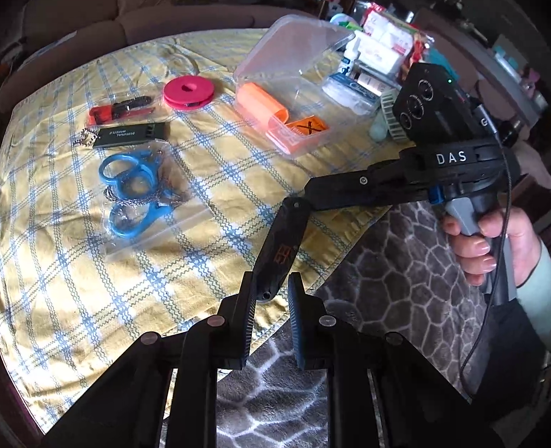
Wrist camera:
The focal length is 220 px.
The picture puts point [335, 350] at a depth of 6.4 cm.
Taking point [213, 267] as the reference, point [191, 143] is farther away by 4.4 cm.
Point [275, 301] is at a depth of 13.0 cm.
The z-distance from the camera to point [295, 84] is 26.5 cm.
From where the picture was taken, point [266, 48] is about 14.3 cm away.
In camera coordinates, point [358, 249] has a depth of 16.7 cm.
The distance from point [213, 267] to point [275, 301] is 4.3 cm.
